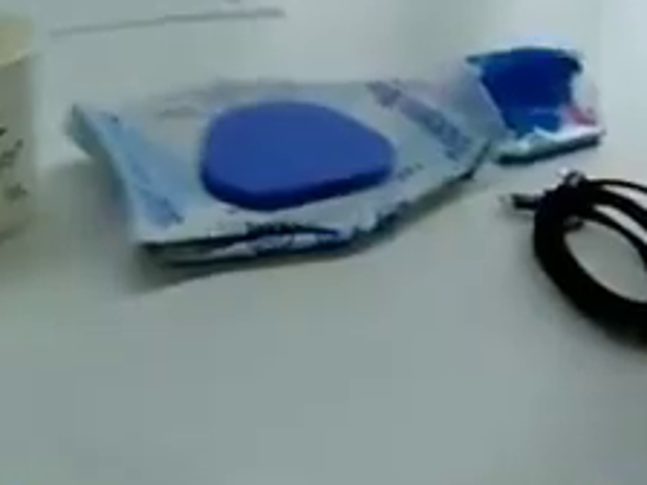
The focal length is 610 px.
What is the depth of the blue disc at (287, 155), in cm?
32.3
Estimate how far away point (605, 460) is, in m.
0.21
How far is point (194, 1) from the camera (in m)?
0.49
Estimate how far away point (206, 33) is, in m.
0.44
